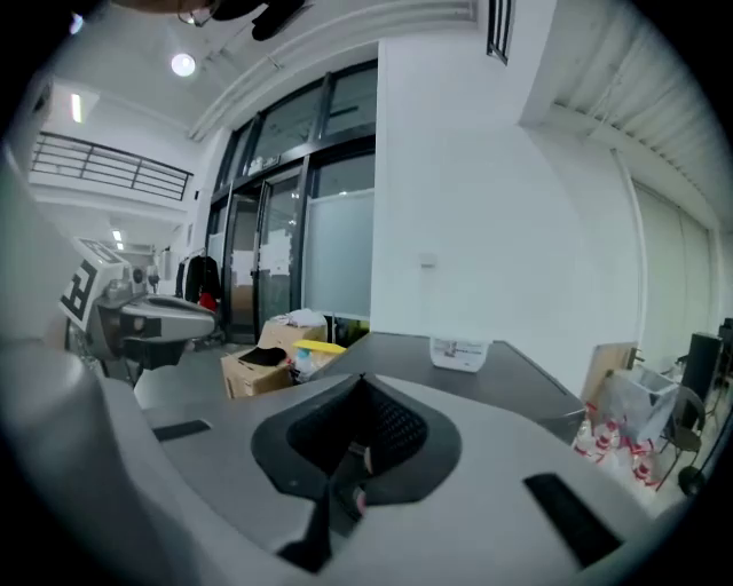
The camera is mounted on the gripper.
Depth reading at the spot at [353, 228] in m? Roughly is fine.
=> 1.6
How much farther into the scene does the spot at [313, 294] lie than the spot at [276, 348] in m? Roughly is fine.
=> 0.6
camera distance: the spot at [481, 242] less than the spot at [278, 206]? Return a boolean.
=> true
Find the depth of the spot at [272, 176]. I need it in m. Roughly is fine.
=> 2.0
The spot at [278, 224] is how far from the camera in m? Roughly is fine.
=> 2.0
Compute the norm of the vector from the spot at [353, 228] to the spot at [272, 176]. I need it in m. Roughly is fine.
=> 1.6
